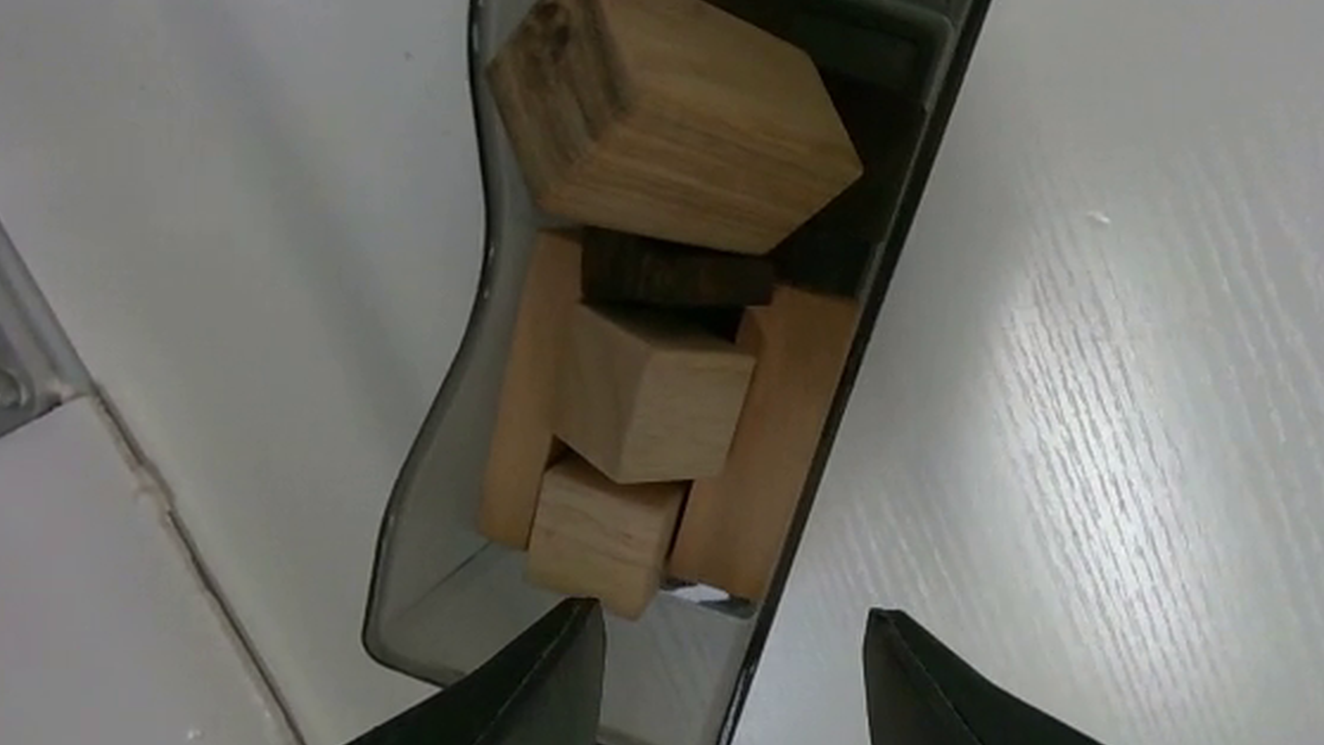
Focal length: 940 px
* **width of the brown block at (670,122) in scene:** 4.2 centimeters
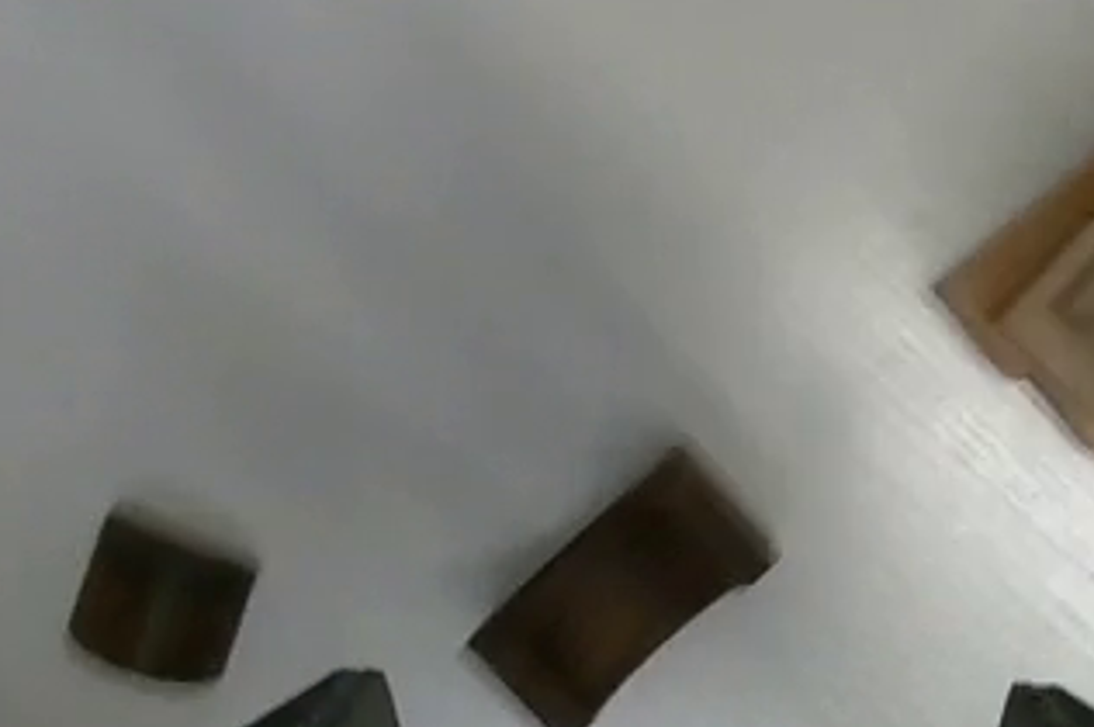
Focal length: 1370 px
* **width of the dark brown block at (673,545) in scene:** 2.8 centimeters
